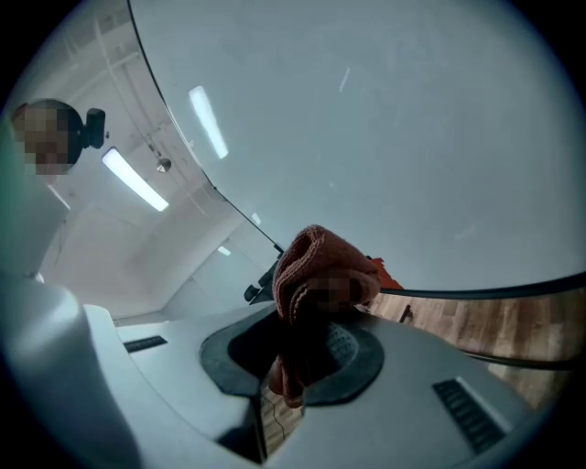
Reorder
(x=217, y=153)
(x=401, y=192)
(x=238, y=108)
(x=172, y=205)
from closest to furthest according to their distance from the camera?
(x=401, y=192)
(x=238, y=108)
(x=217, y=153)
(x=172, y=205)

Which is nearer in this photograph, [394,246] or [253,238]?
[394,246]

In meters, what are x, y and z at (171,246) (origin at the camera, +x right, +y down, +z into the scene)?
(-2.830, 0.326, 2.551)

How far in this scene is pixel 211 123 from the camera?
217mm

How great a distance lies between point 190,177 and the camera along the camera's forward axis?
253.3 centimetres

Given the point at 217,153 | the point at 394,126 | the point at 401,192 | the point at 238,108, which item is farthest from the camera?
the point at 217,153

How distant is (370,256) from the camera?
0.218 meters

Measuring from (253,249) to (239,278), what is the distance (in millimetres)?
692

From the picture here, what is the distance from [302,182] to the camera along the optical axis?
19.9cm

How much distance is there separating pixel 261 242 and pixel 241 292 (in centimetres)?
116.2

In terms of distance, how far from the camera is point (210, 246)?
9.045 ft

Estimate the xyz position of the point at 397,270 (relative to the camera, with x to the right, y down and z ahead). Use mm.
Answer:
(167, 62, 190)

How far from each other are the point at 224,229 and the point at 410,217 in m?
3.283

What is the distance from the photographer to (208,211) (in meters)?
2.964

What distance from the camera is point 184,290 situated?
2425mm

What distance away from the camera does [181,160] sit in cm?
208.3

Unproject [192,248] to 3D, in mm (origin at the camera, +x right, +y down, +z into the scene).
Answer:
(-2281, 358, 2669)

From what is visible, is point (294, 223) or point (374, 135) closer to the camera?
point (374, 135)

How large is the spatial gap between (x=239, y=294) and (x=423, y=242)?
10.132ft

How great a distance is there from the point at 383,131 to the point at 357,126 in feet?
0.068

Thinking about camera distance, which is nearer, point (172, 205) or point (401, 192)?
point (401, 192)

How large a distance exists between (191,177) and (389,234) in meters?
3.624

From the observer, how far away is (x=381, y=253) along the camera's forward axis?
7.51 inches
